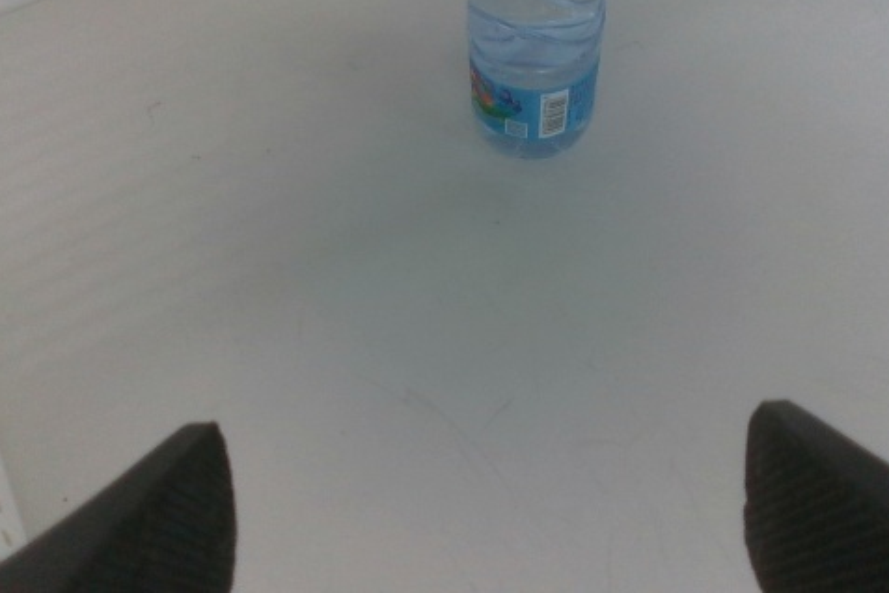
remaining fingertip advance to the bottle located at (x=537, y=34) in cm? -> 28.4cm
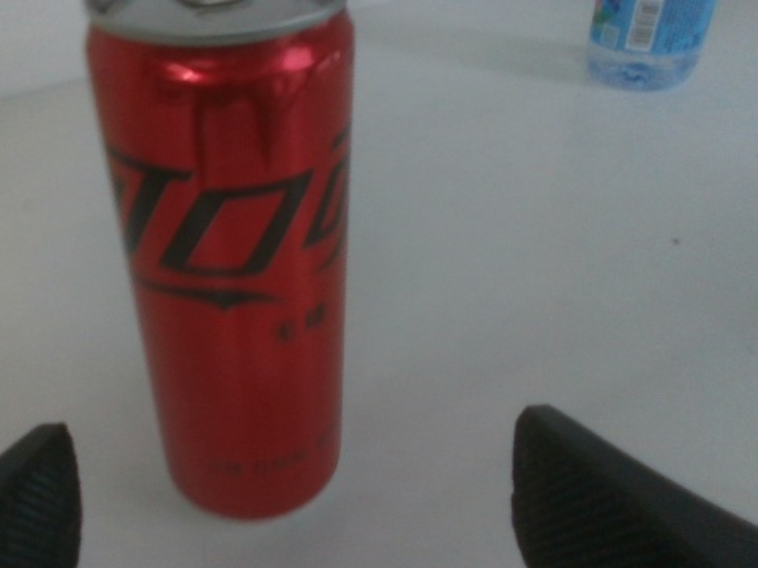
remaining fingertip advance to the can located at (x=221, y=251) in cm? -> 4.6cm
